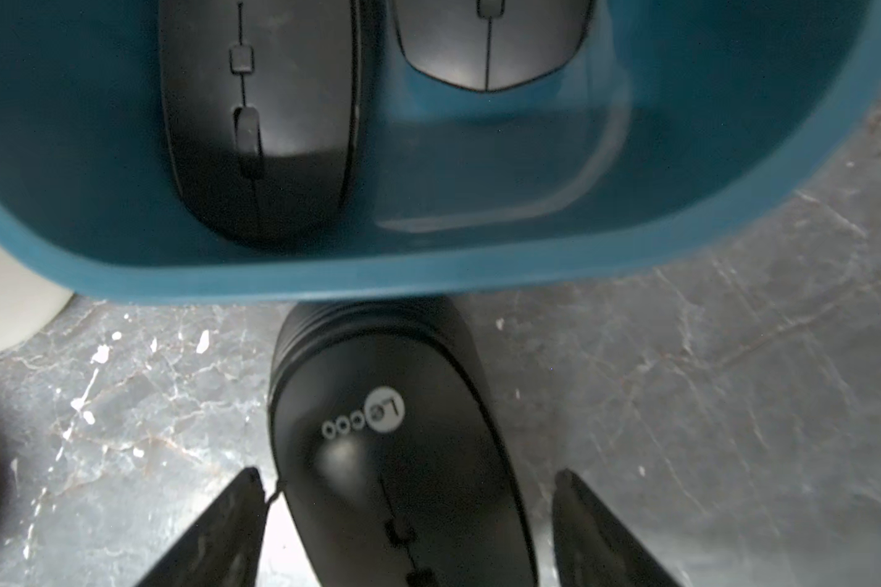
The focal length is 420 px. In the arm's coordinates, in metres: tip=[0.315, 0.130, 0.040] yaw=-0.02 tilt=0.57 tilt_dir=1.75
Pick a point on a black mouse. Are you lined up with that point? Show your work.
Black mouse: at (387, 426)
Where the gripper would land: (416, 488)
Offset right in the image ≈ -0.005 m
Offset up in the image ≈ 0.014 m
Image right, in the arm's axes = (cos(yaw), sin(yaw)) = (cos(-0.02), sin(-0.02)) = (1.000, -0.020)
Image up, in the arm's axes = (-sin(yaw), cos(yaw)) = (0.020, 1.000)
Move = offset right × image right + offset up × image up = -0.005 × (1.000, -0.020) + 0.014 × (0.020, 1.000) = (-0.005, 0.014) m
Goal = tip + move = (0.315, 0.130) + (-0.005, 0.014) = (0.310, 0.144) m
Distance to move = √((-0.005)² + 0.014²) = 0.015 m
Lined up (within 0.02 m)? 0.015 < 0.02, so yes
